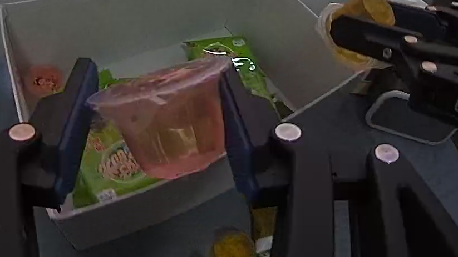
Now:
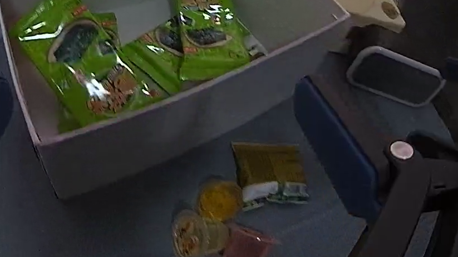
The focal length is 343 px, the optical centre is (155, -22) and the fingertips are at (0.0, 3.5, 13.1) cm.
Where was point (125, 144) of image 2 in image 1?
[138, 210]
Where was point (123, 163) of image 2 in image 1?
[138, 222]
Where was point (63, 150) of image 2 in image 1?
[78, 220]
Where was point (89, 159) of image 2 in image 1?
[103, 224]
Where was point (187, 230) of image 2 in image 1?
out of view
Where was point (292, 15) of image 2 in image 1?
[315, 66]
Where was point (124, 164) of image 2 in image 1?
[139, 223]
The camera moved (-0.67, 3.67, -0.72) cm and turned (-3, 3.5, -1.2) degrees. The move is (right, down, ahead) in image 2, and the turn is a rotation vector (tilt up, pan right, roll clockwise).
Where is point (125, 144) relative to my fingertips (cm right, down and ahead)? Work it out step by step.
Match in image 1: (138, 210)
Lens distortion: too large to triangulate
Estimated depth ≈ 20.8 cm
Right of the camera ≈ -2.0 cm
Down from the camera ≈ 11.0 cm
Offset = (right, down, depth) - fingertips = (-2.0, 11.0, 20.8) - (0.0, 3.5, 13.1) = (-2.0, 7.5, 7.7) cm
Between the fingers? no
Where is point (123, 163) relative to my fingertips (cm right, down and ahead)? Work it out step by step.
Match in image 1: (138, 222)
Lens distortion: too large to triangulate
Estimated depth ≈ 23.1 cm
Right of the camera ≈ -2.5 cm
Down from the camera ≈ 14.0 cm
Offset = (right, down, depth) - fingertips = (-2.5, 14.0, 23.1) - (0.0, 3.5, 13.1) = (-2.5, 10.5, 10.0) cm
Between the fingers? no
